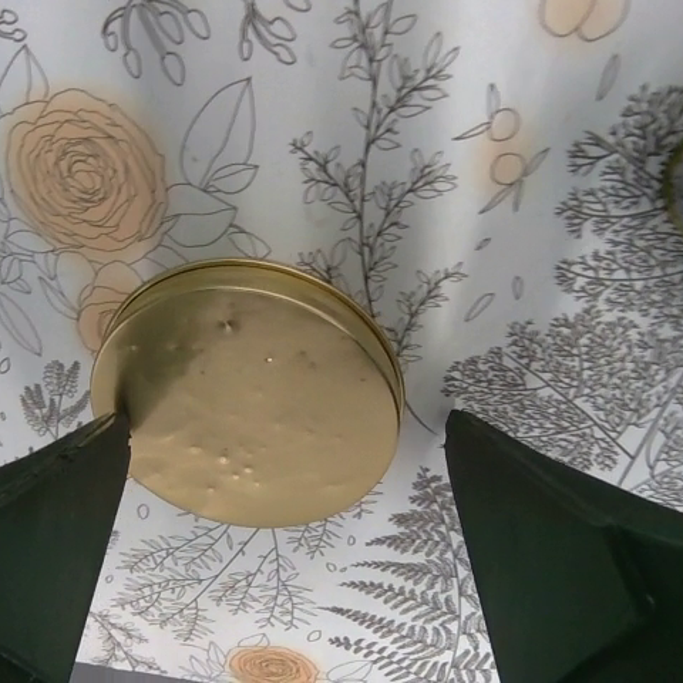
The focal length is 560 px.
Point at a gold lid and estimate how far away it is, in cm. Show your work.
Location: (255, 383)
Edges: (95, 365), (399, 420)
Apparent size = √((399 - 95)² + (420 - 365)²) = 309 px
Real size ≈ 7.7 cm
Distance = focal length × real size / apparent size = 560 × 7.7 / 309 = 14.0 cm
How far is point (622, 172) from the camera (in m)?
0.113
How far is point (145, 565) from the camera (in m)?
0.209
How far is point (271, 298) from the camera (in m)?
0.123
